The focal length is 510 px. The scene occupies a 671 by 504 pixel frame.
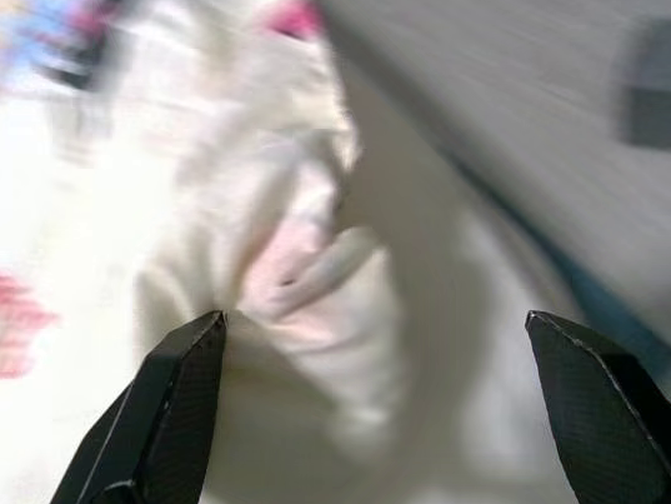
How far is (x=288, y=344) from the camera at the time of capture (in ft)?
0.335

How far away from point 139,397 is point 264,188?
0.048 metres

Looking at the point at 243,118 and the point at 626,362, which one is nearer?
the point at 626,362

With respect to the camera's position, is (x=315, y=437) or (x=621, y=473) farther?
(x=315, y=437)

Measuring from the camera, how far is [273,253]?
10.3cm

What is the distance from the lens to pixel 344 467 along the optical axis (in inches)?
4.35

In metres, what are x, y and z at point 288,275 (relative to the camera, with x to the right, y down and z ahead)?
(-0.010, 0.005, 0.102)

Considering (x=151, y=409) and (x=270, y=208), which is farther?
(x=270, y=208)

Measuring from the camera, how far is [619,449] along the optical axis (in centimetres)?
7.8

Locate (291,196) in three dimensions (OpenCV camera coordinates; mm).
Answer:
(-9, -11, 105)

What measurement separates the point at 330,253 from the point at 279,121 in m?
0.049

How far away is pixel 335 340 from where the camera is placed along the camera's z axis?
0.102 m

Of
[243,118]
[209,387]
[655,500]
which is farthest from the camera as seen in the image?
[243,118]

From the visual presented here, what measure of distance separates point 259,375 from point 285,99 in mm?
74

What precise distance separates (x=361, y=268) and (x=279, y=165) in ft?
0.090

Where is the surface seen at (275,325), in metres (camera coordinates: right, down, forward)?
(-0.012, 0.015, 0.102)

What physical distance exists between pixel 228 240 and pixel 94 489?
0.055m

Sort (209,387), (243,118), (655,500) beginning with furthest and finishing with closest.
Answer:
(243,118) > (209,387) > (655,500)

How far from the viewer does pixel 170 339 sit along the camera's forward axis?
0.306 ft

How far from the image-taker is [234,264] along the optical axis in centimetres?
10.6

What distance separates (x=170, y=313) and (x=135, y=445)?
0.041m

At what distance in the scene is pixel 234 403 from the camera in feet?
0.339

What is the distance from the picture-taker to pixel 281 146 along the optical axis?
4.27 inches
